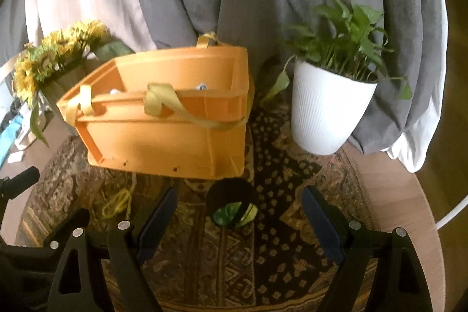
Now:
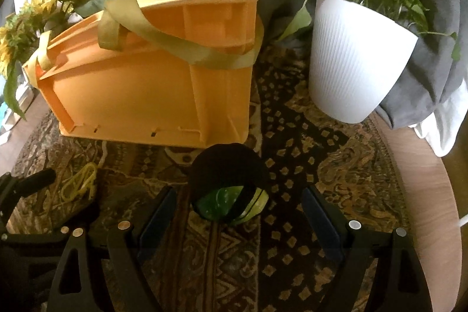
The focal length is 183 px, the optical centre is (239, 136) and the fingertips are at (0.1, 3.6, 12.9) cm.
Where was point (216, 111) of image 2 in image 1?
[223, 155]
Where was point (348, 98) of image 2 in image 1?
[320, 137]
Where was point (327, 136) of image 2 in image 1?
[303, 167]
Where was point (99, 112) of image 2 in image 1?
[130, 151]
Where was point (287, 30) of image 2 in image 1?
[271, 90]
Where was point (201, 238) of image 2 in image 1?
[214, 240]
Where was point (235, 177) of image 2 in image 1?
[237, 198]
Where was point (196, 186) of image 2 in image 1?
[210, 204]
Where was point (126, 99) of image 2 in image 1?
[155, 145]
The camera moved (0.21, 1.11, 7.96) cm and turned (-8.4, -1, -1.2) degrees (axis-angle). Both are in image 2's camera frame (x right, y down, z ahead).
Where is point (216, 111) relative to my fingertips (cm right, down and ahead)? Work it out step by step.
Same point in image 1: (223, 155)
Lens distortion: small
With the camera's turn undone = (223, 155) rotated by (8.4, 1, 1.2) degrees = (226, 128)
Disparity in y = 128 - 111 = 17 px
Pixels from centre = 128 - 136 = -8 px
Depth = (focal length * move down - pixels from centre * move ahead) / disparity = (183 * 1.11 - (-8) * 7.96) / 17 = (203.13 - (-63.68)) / 17 = 266.81 / 17 = 15.7 cm
Right of the camera = (x - centre x) * depth / focal length = (216 - 239) * 15.7 / 183 = -2.0 cm
Down from the camera = (y - centre y) * depth / focal length = (111 - 136) * 15.7 / 183 = -2.1 cm
Offset = (right, down, depth) - fingertips = (-2.0, -2.1, 15.7) - (0.1, 3.6, 12.9) = (-2.1, -5.7, 2.8) cm
Between the fingers? no
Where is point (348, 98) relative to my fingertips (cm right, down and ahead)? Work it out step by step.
Same point in image 1: (320, 137)
Lens distortion: too large to triangulate
Depth ~ 19.6 cm
Right of the camera ~ 13.8 cm
Down from the camera ~ -4.7 cm
Offset = (right, down, depth) - fingertips = (13.8, -4.7, 19.6) - (0.1, 3.6, 12.9) = (13.7, -8.3, 6.7) cm
Between the fingers? no
